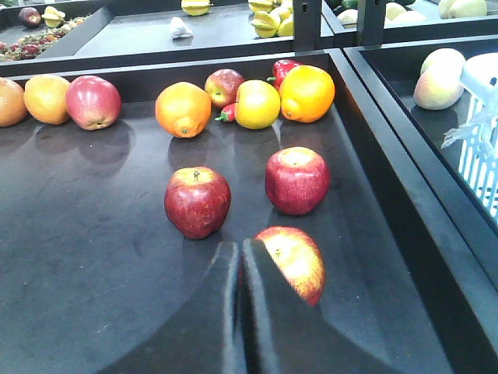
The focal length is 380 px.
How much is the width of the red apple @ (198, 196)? about 7.4 centimetres
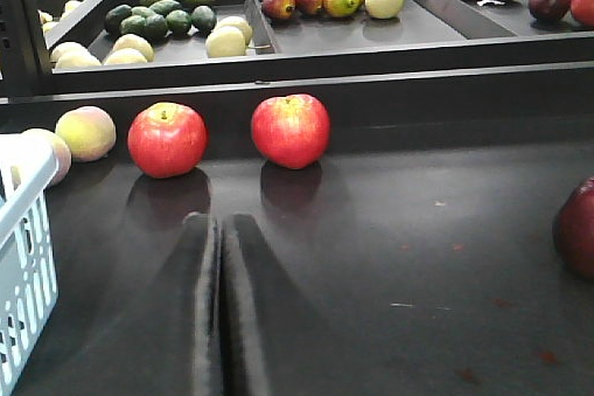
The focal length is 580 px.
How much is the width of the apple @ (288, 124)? about 9.5 centimetres
